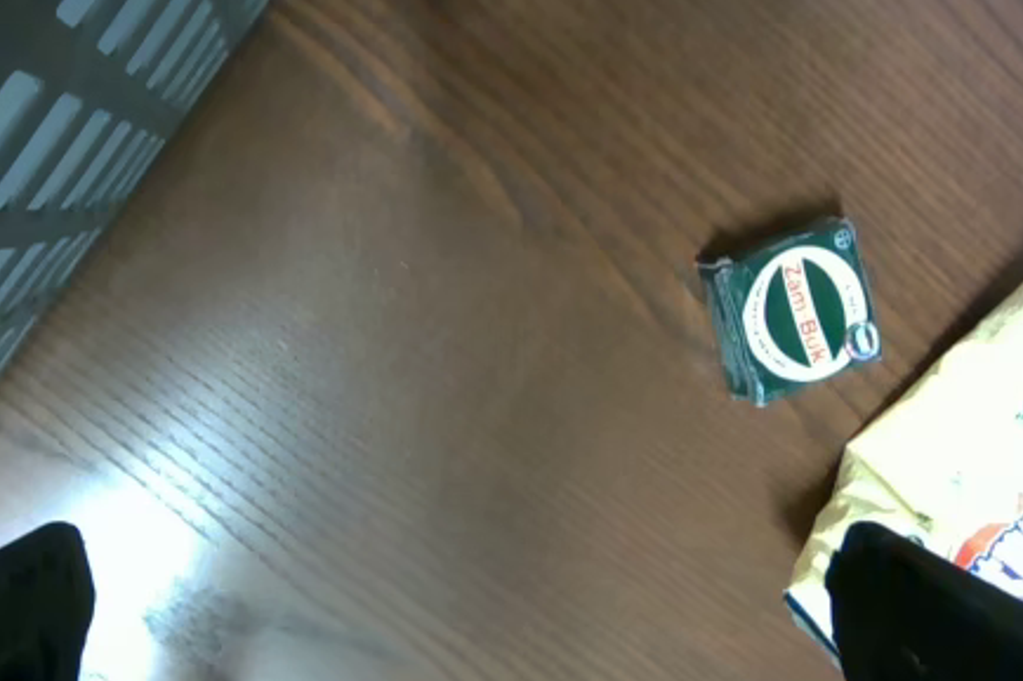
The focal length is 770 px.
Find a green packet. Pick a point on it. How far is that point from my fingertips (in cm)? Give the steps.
Where the fingertips would meet: pixel (446, 569), depth ≈ 9.5 cm
Green packet: pixel (790, 298), depth ≈ 31.5 cm
Forward = object depth - fingertip depth = 31.5 - 9.5 = 22.0 cm
Right of the fingertips ≈ 14.0 cm
Down from the fingertips ≈ -3.4 cm
Distance = √(forward² + right² + down²) = √(22.0² + 14.0² + (-3.4)²) = 26.3 cm
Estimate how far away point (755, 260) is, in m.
0.314
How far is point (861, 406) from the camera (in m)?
0.351
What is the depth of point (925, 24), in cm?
34.3
